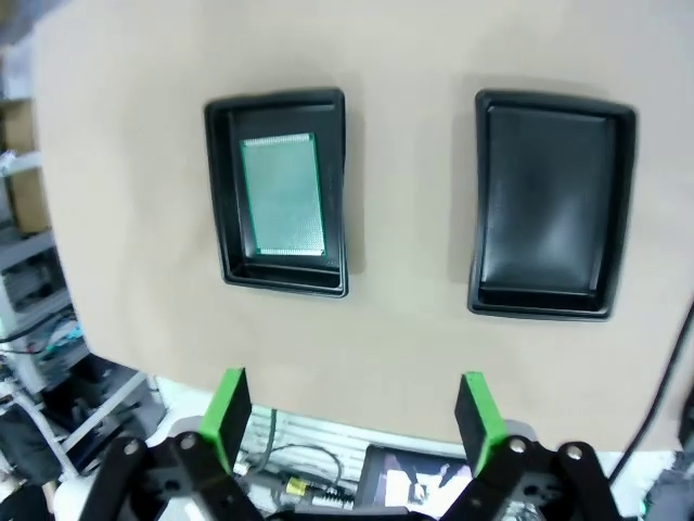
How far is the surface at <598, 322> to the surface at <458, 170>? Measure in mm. It comes to 207 millimeters.
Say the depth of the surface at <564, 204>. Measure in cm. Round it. It's 30 centimeters away.
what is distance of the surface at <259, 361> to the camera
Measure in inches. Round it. 19 inches or so.
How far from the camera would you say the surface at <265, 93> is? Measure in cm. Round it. I'd estimate 31 centimeters.
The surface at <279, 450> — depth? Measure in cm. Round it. About 75 centimeters.
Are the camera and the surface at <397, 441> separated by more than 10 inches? yes
